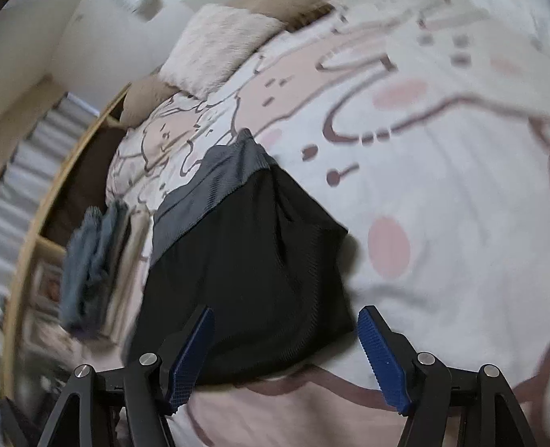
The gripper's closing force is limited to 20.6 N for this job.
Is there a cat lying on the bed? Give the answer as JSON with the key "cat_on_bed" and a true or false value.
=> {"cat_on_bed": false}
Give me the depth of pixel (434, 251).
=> Close to 12.1 cm.
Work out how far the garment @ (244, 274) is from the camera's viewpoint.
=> Somewhere near 18.9 cm.
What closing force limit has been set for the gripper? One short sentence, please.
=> The closing force is limited to 20.6 N.
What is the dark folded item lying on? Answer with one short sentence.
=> It is lying on a white patterned bedspread.
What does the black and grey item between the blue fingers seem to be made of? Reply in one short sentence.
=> It seems to be made of soft fabric.
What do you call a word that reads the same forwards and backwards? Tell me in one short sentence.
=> It is called a palindrome.
